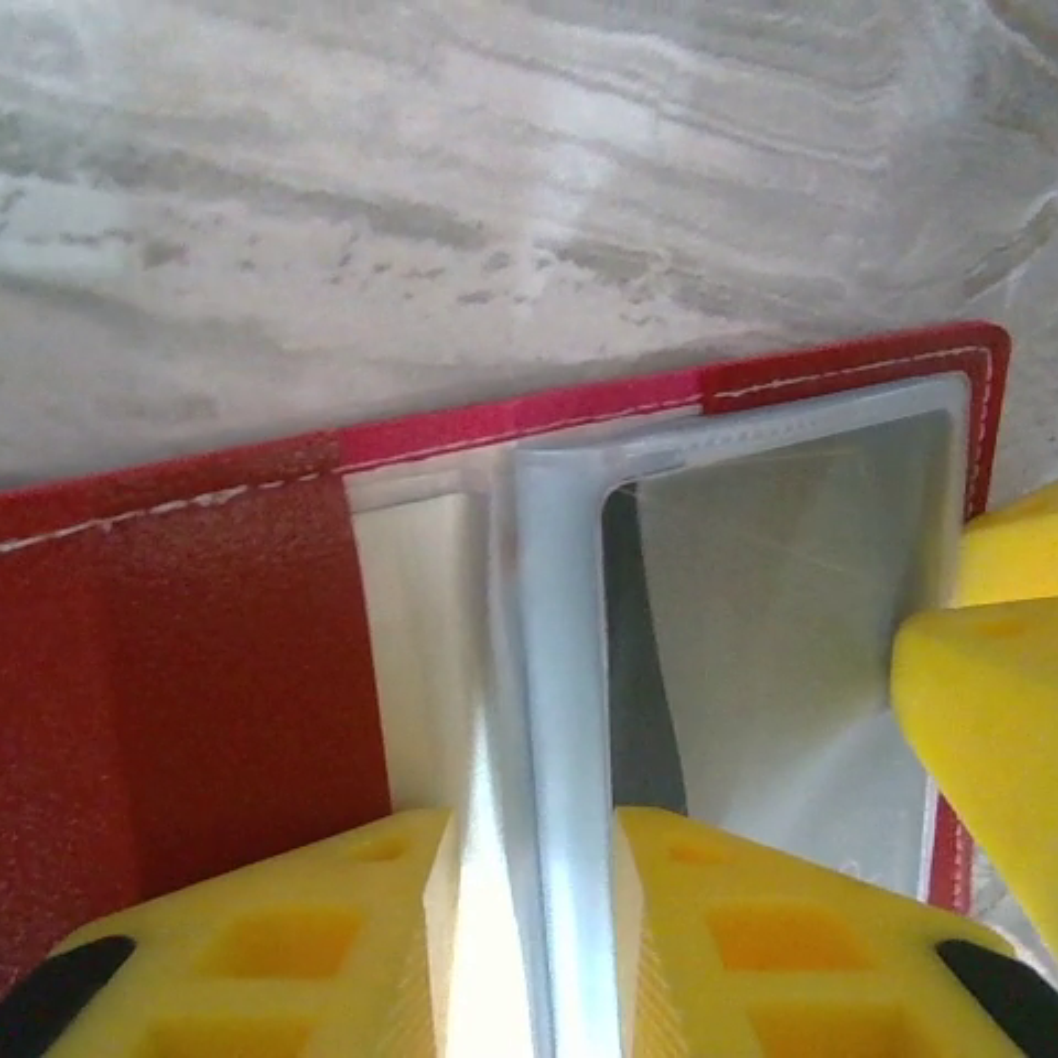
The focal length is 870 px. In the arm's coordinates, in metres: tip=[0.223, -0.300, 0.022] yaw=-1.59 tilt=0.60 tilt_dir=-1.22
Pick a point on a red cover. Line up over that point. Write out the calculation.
Red cover: at (93, 693)
Spot straight below the gripper: (515, 837)
Gap right in the picture ≈ -0.040 m
Gap up in the picture ≈ 0.026 m
Picture right, in the arm's axes = (cos(yaw), sin(yaw)) = (cos(-1.59), sin(-1.59)) = (-0.019, -1.000)
Picture up, in the arm's axes = (-sin(yaw), cos(yaw)) = (1.000, -0.019)
Move = gap right × picture right + gap up × picture up = -0.040 × (-0.019, -1.000) + 0.026 × (1.000, -0.019) = (0.027, 0.040) m
New position = tip + move = (0.223, -0.300) + (0.027, 0.040) = (0.250, -0.260) m
Distance to move = √(0.027² + 0.040²) = 0.048 m
Already lined up (within 0.02 m)? 0.048 ≥ 0.02, so no
